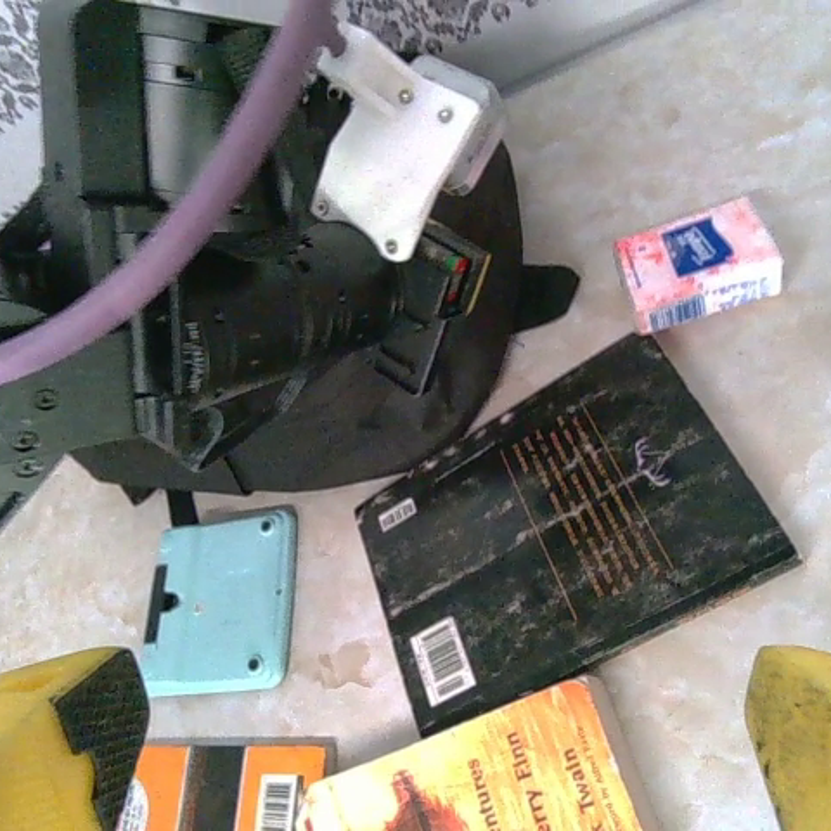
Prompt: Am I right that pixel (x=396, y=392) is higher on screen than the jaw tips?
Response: Yep.

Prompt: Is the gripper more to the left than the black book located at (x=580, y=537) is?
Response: yep

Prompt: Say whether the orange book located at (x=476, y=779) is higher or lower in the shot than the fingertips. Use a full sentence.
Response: In the shot, the orange book located at (x=476, y=779) appears lower than the fingertips.

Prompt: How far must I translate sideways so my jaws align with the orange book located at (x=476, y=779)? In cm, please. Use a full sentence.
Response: To line the gripper up with the orange book located at (x=476, y=779), it needs to move 1.7 centimetres to the right.

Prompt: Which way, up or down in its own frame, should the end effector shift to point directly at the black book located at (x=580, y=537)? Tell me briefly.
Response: You'd move down.

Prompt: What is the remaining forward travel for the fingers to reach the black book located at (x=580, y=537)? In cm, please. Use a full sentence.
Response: In the gripper's forward direction, the gap from the tips to the black book located at (x=580, y=537) measures 21.7 centimetres.

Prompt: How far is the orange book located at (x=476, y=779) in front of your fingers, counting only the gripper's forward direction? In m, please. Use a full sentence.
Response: The approach depth from the fingertips to the orange book located at (x=476, y=779) is about 0.145 metres.

